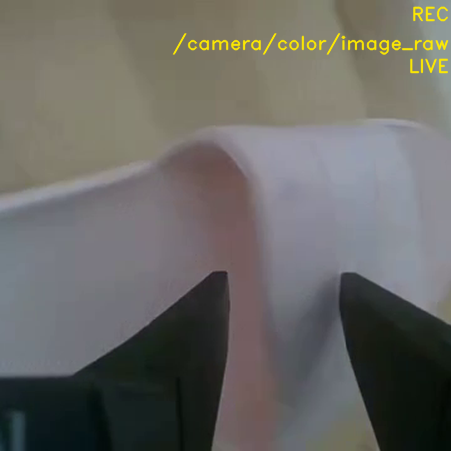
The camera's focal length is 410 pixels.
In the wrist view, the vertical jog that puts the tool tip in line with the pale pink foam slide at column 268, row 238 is 10 millimetres up.
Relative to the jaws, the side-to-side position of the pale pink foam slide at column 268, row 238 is 6 millimetres left.
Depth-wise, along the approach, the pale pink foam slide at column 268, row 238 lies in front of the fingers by 13 millimetres.
